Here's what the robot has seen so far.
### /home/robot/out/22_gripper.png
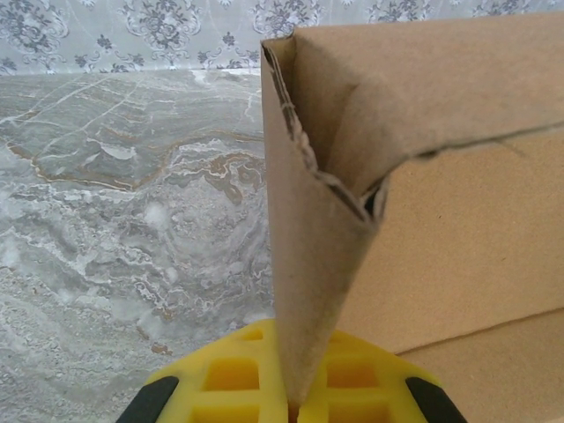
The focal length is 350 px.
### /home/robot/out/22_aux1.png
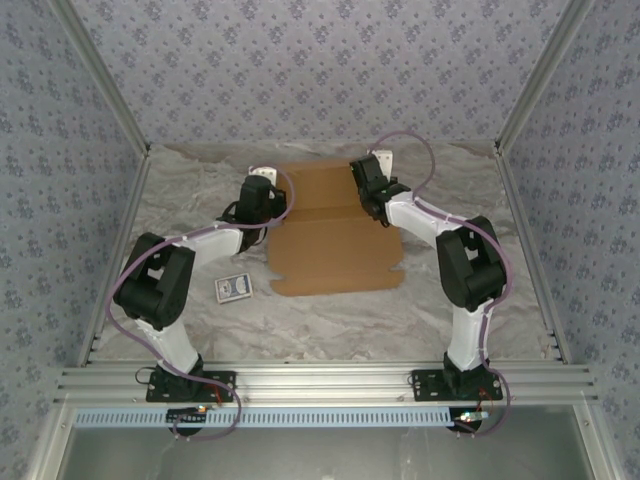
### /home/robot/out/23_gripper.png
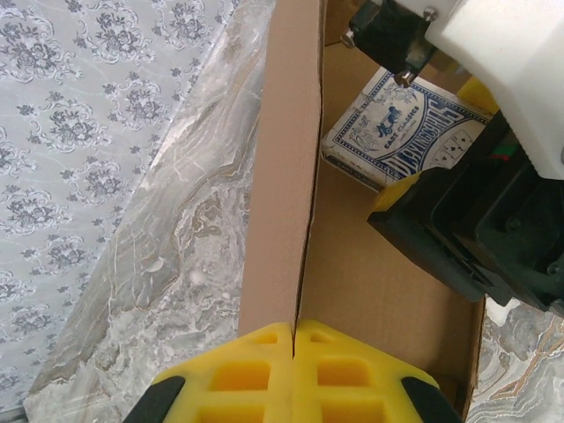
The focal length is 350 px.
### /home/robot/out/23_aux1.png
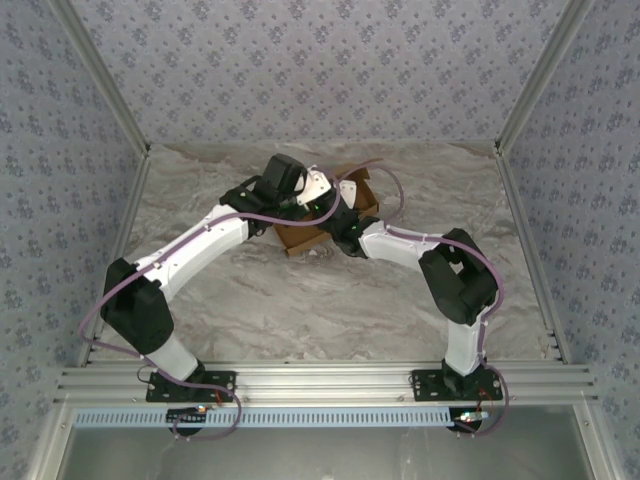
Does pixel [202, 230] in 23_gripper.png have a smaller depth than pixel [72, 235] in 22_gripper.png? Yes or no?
No.

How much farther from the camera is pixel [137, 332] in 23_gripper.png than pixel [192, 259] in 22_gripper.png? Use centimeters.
19.7 cm.

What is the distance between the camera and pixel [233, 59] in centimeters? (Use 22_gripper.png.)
~35.8 cm.

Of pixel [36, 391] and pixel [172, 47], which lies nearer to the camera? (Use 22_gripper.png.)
Pixel [36, 391].

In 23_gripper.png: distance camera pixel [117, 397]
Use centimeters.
~42.2 cm.

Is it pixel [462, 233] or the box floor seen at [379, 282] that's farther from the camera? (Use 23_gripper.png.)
The box floor seen at [379, 282].

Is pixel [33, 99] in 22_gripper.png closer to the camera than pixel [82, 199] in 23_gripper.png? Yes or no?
Yes.

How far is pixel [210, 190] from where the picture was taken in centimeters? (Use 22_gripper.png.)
~25.6 cm.

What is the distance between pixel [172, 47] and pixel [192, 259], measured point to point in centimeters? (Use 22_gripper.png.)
~22.8 cm.

